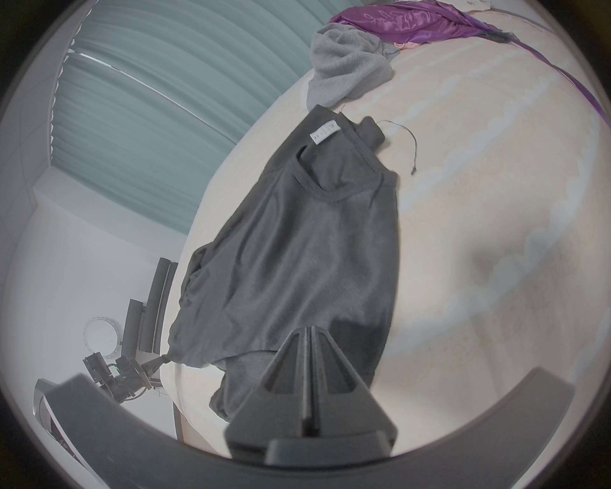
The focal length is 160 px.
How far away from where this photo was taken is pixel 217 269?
8.99 inches

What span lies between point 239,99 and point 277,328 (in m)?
1.60

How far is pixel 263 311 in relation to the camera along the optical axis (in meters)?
0.14

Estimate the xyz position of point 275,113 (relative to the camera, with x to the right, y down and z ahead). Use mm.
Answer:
(-123, -550, 575)

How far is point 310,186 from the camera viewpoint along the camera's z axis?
157 mm

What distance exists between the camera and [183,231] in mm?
2125

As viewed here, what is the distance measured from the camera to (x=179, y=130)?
106.5 cm

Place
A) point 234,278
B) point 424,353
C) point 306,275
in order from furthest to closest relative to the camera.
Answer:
point 234,278, point 306,275, point 424,353

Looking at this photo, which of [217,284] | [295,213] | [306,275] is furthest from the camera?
[217,284]

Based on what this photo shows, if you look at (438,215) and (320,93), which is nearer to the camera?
(438,215)

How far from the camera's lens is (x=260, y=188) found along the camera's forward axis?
0.23m

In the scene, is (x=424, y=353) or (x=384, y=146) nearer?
(x=424, y=353)

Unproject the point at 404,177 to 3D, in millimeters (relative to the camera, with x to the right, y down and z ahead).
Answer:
(76, -51, 109)

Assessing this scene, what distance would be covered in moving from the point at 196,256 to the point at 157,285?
2083mm

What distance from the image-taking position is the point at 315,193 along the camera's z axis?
6.14 inches

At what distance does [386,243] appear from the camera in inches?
3.99

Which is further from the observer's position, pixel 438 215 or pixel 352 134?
pixel 352 134

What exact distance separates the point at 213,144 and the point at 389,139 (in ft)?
5.55

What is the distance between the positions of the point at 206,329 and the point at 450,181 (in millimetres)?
309

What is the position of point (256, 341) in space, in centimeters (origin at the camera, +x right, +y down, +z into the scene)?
(-4.1, 8.1, 12.4)

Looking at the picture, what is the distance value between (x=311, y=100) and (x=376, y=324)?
340mm

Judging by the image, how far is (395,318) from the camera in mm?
83

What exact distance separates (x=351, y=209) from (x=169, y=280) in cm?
248.7
